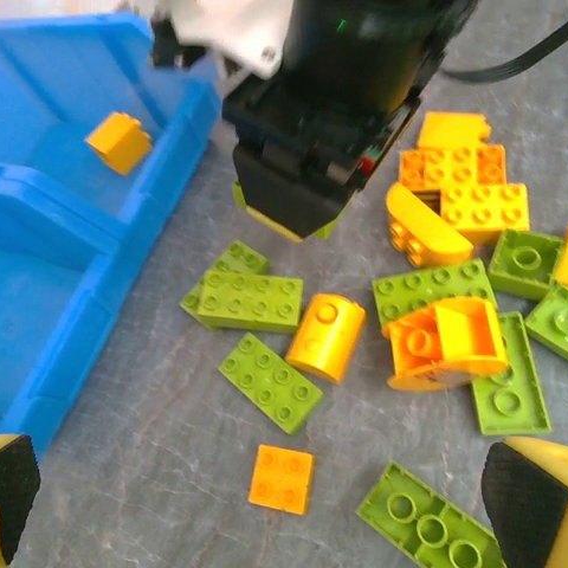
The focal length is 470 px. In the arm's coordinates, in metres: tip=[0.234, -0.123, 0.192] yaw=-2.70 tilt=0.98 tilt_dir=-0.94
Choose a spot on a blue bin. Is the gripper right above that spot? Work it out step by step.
Blue bin: at (1, 201)
Where the gripper would land: (355, 504)
Offset right in the image ~ -0.197 m
Offset up in the image ~ 0.175 m
Image right, in the arm's axes = (cos(yaw), sin(yaw)) = (cos(-2.70), sin(-2.70)) = (-0.904, -0.427)
Image up, in the arm's axes = (-sin(yaw), cos(yaw)) = (0.427, -0.904)
Move = offset right * image right + offset up * image up = -0.197 * (-0.904, -0.427) + 0.175 * (0.427, -0.904) = (0.253, -0.074) m
New position = tip + move = (0.234, -0.123) + (0.253, -0.074) = (0.487, -0.197) m
Length of the move = sqrt(0.253**2 + (-0.074)**2) = 0.264 m
Lined up (within 0.02 m)? 0.264 >= 0.02, so no
